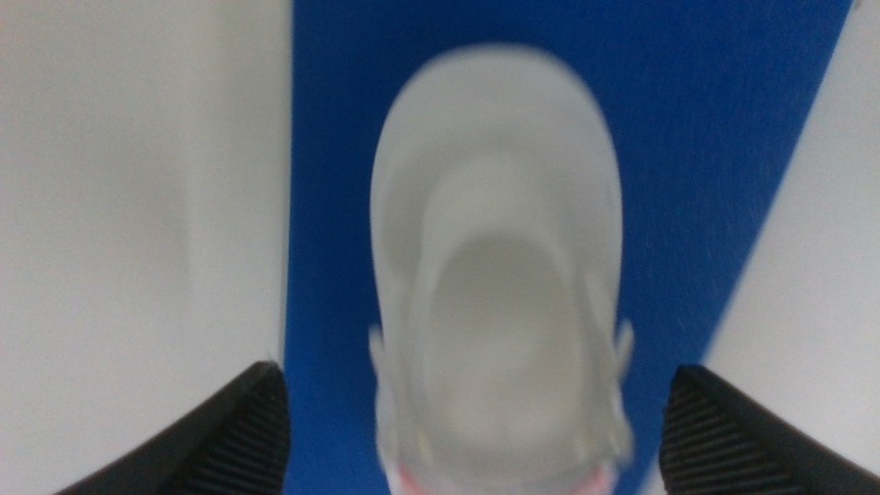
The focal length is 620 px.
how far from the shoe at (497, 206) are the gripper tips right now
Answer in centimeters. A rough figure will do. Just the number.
4
